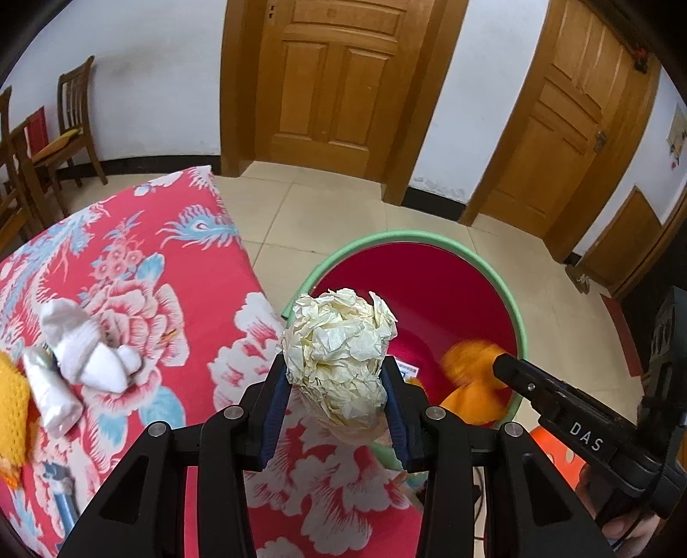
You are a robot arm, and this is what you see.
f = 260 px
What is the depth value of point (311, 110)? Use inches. 45.3 in
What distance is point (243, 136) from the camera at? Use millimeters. 1167 mm
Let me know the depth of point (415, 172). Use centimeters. 117.6 cm
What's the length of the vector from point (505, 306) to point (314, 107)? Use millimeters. 1365 mm
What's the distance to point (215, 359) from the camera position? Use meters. 0.158 m
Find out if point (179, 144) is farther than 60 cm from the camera Yes
